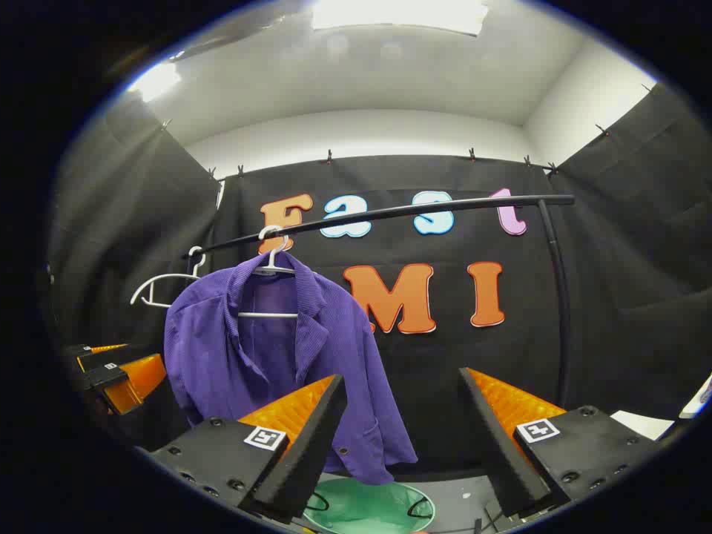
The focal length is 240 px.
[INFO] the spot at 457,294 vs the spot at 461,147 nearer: the spot at 457,294
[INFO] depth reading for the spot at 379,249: 0.994 metres
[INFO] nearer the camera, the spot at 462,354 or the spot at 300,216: the spot at 462,354
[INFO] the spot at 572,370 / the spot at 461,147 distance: 1.974 metres
